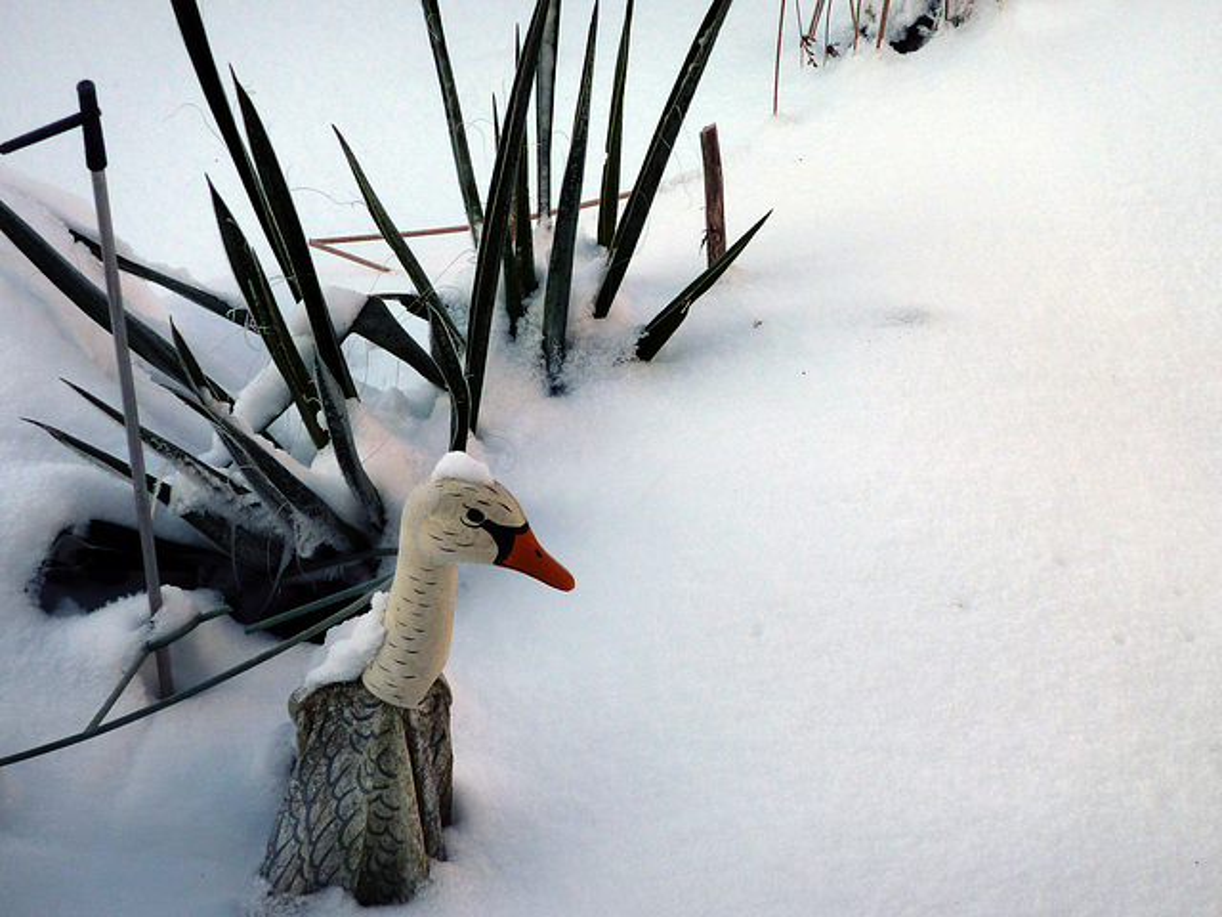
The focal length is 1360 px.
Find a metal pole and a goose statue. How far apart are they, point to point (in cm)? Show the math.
Metal pole: pixel (123, 367), depth ≈ 149.9 cm
Goose statue: pixel (398, 705), depth ≈ 147.7 cm
Gap in the image plane ≈ 47.8 cm
Depth gap = 149.9 − 147.7 = 2.2 cm
Total distance = √(gap in the image plane² + depth gap²) = √(47.8² + 2.2²) = 47.9 cm
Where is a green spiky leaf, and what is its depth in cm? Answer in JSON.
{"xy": [293, 243], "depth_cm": 172.7}
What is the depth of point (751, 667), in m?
1.73
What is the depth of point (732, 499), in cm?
195.3
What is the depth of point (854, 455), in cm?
198.8
